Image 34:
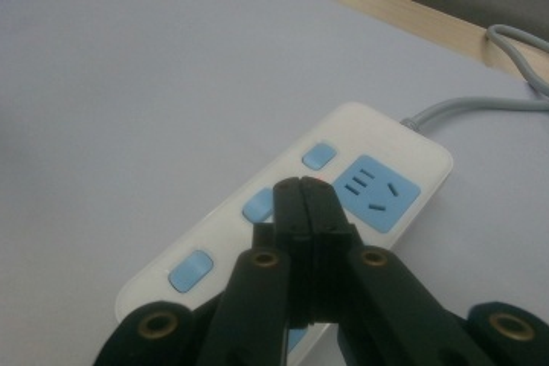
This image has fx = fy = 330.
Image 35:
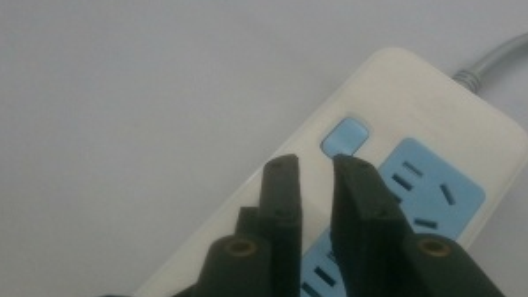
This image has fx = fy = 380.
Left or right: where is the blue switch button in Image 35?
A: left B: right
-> B
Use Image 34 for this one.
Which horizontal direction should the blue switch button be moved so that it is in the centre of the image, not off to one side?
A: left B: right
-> B
